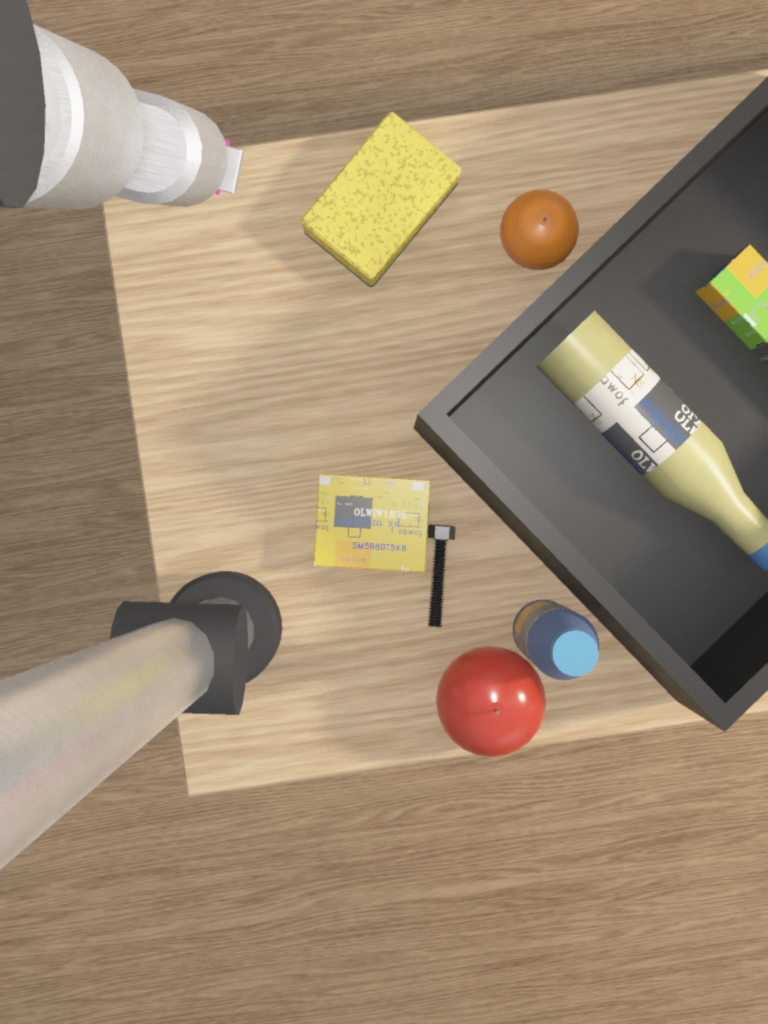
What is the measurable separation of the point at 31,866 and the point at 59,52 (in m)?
1.391

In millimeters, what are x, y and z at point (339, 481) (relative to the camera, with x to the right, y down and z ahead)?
(-34, -23, 814)

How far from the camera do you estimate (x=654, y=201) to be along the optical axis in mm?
723

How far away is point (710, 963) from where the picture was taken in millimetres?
1524

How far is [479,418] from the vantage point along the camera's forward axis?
2.755 feet

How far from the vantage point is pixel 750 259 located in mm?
804

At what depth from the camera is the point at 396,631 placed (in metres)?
0.842

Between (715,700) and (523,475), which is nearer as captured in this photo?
(715,700)

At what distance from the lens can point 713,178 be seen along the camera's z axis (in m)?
0.840

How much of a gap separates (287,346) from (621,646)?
35.5cm

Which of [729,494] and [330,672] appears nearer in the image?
[729,494]

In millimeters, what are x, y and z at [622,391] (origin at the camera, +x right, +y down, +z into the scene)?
(175, -88, 780)

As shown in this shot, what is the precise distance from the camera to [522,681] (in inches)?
30.49

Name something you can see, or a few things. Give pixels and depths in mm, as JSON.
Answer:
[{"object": "bottle", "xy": [654, 431], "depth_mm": 780}, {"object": "bolt", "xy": [438, 570], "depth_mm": 828}]

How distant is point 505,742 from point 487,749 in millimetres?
15

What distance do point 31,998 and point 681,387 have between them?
50.57 inches

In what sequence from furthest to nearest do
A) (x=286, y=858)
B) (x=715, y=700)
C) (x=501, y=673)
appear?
(x=286, y=858) > (x=501, y=673) > (x=715, y=700)

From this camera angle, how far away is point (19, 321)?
60.23 inches
